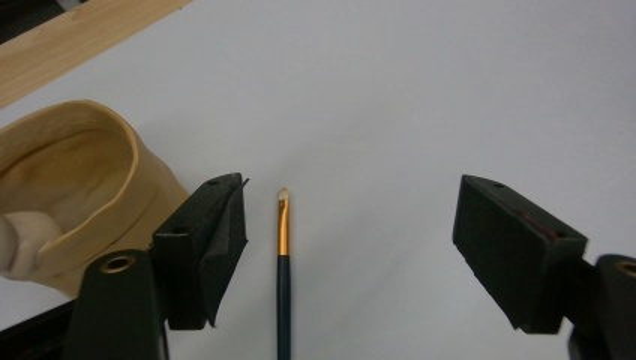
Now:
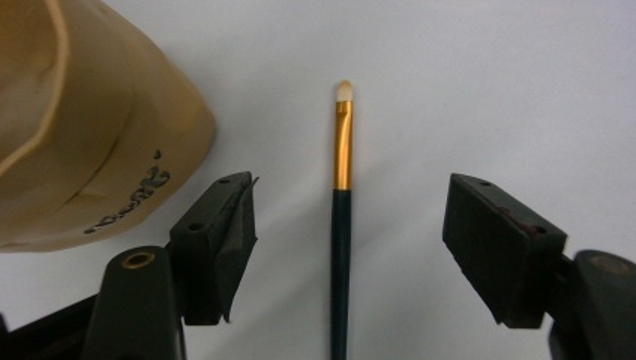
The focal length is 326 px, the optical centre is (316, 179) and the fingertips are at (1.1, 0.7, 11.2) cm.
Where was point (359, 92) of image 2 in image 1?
[292, 194]
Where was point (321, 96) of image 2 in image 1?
[269, 198]
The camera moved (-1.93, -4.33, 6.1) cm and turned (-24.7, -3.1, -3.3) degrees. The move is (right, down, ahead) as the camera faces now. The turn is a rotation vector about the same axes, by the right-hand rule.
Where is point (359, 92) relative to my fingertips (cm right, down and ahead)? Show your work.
In image 1: (292, 194)
Lens distortion: small
Without the rotation = (292, 194) rotated by (24.7, 3.1, 3.3) degrees = (312, 46)
Disparity in x = 312 - 359 = -47 px
Pixels from centre = 312 - 316 = -4 px
Depth = (focal length * move right - pixels from centre * move ahead) / disparity = (326 * (-1.93) - (-4) * 6.1) / (-47) = (-629.18 - (-24.4)) / (-47) = -604.78 / (-47) = 12.9 cm
Right of the camera = (x - centre x) * depth / focal length = (359 - 316) * 12.9 / 326 = 1.7 cm
Down from the camera = (y - centre y) * depth / focal length = (92 - 179) * 12.9 / 326 = -3.4 cm
Offset = (right, down, depth) - fingertips = (1.7, -3.4, 12.9) - (1.1, 0.7, 11.2) = (0.6, -4.1, 1.7) cm
Between the fingers? no
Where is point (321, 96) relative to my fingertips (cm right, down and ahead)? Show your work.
In image 1: (269, 198)
Lens distortion: small
Without the rotation = (269, 198) rotated by (24.7, 3.1, 3.3) degrees = (288, 49)
Disparity in y = 49 - 96 = -47 px
Pixels from centre = 49 - 179 = -130 px
Depth = (focal length * move down - pixels from centre * move ahead) / disparity = (326 * (-4.33) - (-130) * 6.1) / (-47) = (-1411.58 - (-793)) / (-47) = -618.58 / (-47) = 13.2 cm
Right of the camera = (x - centre x) * depth / focal length = (321 - 316) * 13.2 / 326 = 0.2 cm
Down from the camera = (y - centre y) * depth / focal length = (96 - 179) * 13.2 / 326 = -3.4 cm
Offset = (right, down, depth) - fingertips = (0.2, -3.4, 13.2) - (1.1, 0.7, 11.2) = (-0.9, -4.1, 2.0) cm
Between the fingers? no
